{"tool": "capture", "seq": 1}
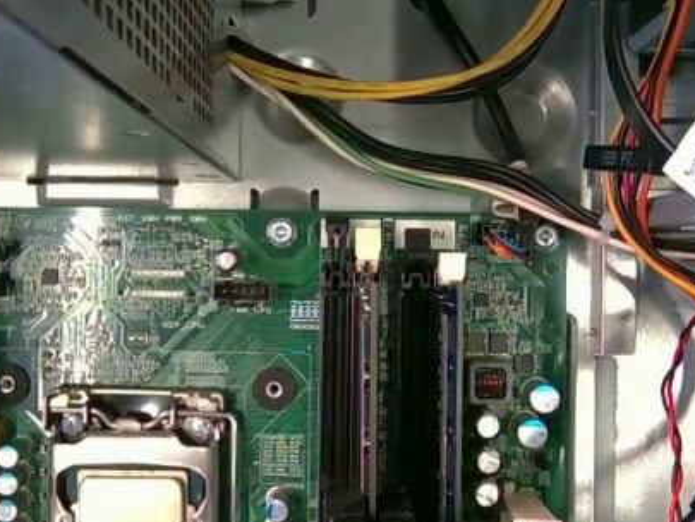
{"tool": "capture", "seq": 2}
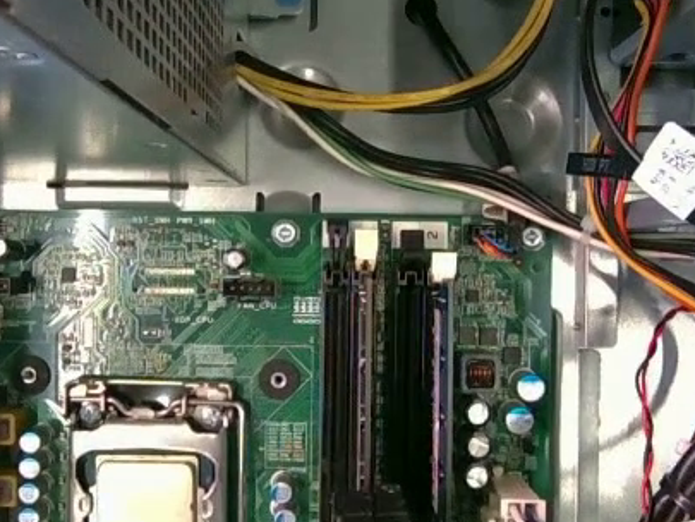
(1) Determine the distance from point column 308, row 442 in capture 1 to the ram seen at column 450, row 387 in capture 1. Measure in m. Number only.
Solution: 0.047
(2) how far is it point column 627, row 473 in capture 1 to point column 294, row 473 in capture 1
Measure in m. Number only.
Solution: 0.096
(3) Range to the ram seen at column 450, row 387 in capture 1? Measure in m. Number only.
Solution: 0.162
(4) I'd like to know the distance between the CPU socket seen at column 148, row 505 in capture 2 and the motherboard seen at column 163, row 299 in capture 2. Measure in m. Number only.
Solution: 0.059
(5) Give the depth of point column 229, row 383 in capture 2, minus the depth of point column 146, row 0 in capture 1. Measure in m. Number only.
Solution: 0.095
